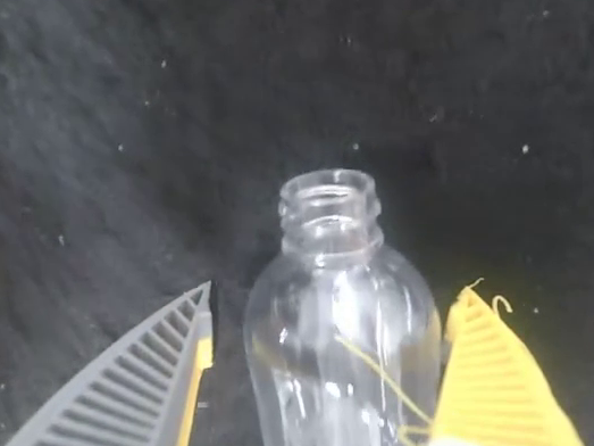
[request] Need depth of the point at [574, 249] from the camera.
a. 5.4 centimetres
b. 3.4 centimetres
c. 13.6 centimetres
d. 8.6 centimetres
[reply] c
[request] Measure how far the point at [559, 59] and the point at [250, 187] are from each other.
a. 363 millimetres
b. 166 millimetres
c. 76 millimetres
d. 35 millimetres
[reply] c
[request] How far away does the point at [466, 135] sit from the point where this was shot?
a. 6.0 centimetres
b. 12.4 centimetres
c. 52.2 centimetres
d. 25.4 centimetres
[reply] b
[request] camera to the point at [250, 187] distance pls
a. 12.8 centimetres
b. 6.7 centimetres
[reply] a
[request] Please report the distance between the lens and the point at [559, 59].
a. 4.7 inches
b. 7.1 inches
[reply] a
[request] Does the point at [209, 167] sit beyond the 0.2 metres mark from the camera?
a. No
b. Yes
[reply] a
